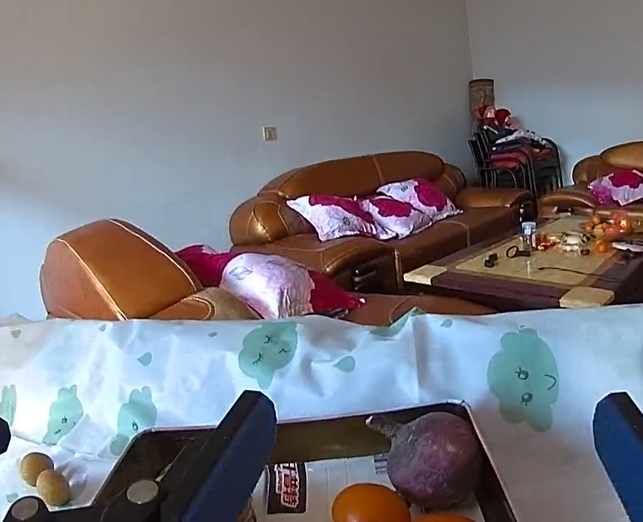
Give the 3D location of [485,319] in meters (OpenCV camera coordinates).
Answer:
(0.109, 0.039, 0.292)

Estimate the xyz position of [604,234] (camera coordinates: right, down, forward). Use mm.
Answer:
(1206, -122, 1713)

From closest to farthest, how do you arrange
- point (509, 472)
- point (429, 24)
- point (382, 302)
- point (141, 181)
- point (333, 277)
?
point (509, 472), point (382, 302), point (333, 277), point (141, 181), point (429, 24)

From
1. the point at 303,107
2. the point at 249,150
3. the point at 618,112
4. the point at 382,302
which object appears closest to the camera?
the point at 382,302

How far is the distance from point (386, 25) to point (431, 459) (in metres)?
3.94

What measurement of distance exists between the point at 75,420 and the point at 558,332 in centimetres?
39.1

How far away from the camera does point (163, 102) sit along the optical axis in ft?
8.07

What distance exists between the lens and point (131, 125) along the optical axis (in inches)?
92.79

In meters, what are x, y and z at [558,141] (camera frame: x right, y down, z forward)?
(2.186, -1.158, 3.825)

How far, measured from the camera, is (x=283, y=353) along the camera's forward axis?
1.050ft

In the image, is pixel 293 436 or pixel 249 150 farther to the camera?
pixel 249 150

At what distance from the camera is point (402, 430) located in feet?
0.72

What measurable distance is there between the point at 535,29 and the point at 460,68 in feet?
2.84

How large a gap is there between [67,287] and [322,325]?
140.7cm

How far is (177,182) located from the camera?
101.35 inches

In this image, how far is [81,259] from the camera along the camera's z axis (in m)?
1.28

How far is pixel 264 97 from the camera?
2.89 m

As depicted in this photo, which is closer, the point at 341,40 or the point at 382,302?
the point at 382,302

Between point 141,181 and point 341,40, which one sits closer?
point 141,181

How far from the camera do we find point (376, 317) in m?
1.50

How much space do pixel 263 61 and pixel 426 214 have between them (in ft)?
4.90

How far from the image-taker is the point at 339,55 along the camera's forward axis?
3.24m

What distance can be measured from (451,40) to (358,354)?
4562 millimetres
